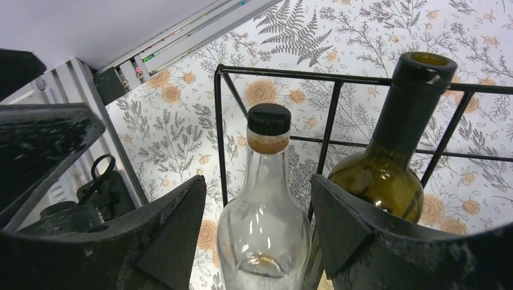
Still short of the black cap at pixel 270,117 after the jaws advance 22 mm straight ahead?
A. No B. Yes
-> B. Yes
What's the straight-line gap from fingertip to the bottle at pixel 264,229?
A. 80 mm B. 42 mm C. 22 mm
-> A. 80 mm
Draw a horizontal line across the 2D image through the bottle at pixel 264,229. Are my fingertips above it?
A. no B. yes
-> B. yes
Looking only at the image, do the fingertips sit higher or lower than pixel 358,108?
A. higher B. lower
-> B. lower
